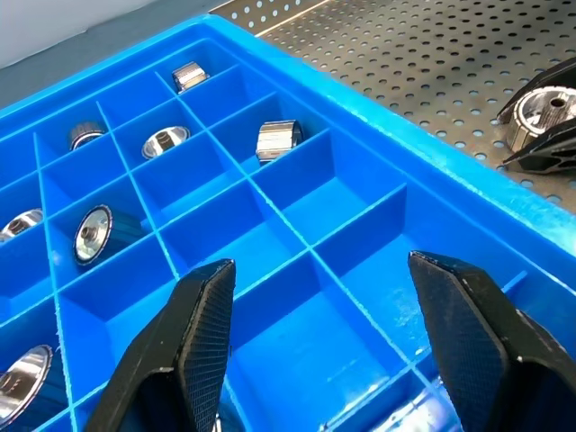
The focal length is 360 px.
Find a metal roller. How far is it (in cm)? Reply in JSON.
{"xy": [106, 229], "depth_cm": 18.8}
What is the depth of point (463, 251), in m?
0.14
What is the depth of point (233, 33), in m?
0.25
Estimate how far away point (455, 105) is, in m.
0.24
